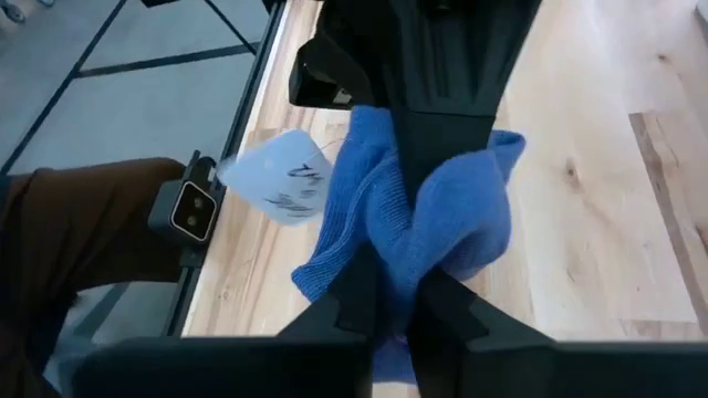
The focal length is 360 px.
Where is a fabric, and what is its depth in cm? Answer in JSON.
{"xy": [450, 233], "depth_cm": 9.1}
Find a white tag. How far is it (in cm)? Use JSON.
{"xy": [299, 169], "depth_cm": 13.7}
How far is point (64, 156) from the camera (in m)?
1.765
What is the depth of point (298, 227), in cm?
31.9
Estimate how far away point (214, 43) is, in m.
1.914
